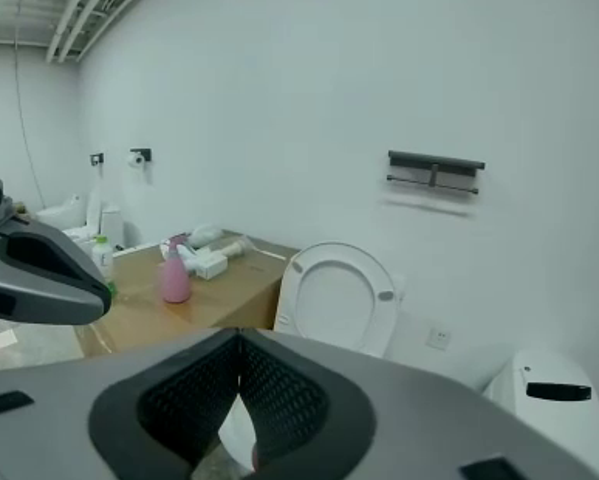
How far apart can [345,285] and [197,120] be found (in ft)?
3.839

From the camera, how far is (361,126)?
814 millimetres

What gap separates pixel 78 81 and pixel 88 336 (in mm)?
3958

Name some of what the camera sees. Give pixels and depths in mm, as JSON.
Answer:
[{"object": "lid", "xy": [341, 294], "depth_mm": 742}]

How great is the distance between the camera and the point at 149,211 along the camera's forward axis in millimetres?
1625

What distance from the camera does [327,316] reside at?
2.578 ft

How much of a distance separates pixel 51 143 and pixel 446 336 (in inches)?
175.11

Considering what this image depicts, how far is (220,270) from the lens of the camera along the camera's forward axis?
833 millimetres

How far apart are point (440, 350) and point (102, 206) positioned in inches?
93.81

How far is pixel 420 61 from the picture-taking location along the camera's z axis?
65.5 centimetres

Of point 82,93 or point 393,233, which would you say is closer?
point 393,233

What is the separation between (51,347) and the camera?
857 millimetres

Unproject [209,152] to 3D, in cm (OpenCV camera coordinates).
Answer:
(-48.5, -48.5, 116.7)

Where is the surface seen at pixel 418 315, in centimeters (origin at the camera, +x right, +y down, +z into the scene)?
(47.6, 29.7, 91.0)

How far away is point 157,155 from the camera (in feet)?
4.598

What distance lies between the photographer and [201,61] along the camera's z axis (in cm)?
101.6

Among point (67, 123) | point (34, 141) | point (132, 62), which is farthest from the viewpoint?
point (67, 123)

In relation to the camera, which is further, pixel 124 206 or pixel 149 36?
pixel 124 206
